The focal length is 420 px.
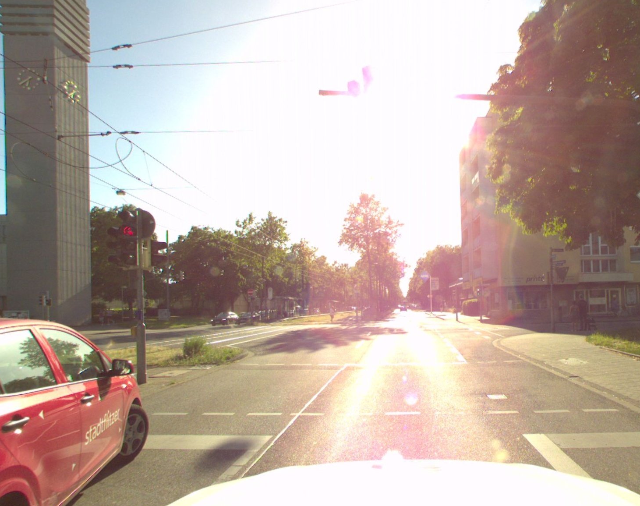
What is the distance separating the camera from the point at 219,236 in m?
78.9

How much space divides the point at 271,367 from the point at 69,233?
48862mm

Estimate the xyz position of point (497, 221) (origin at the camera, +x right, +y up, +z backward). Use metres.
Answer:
(16.68, 3.03, -37.54)

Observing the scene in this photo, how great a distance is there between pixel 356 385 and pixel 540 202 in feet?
25.5

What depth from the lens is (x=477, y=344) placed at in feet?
47.6

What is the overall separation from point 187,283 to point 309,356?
63318 mm

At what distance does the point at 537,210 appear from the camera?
11.3 m

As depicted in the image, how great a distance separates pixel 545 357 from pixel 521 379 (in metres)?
3.17

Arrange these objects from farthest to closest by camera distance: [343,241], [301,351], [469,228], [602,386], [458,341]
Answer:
[343,241] → [469,228] → [458,341] → [301,351] → [602,386]

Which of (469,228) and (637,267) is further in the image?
(469,228)

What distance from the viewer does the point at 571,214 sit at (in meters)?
14.6

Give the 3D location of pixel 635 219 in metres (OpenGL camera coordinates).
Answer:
(12.68, 1.44, -15.18)

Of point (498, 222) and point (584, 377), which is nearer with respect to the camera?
point (584, 377)

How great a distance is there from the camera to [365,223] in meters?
45.6

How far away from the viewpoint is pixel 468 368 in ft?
30.0

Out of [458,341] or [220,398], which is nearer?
[220,398]

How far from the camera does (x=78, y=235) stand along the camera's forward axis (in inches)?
2118

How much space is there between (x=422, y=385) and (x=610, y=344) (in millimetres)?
7058

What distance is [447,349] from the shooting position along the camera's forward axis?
43.6 ft

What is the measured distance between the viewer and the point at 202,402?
7080 mm

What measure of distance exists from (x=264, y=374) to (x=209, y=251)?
202 feet

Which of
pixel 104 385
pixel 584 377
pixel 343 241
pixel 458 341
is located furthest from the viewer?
pixel 343 241

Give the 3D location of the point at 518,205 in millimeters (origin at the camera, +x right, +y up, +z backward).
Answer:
(6817, 1636, -13691)
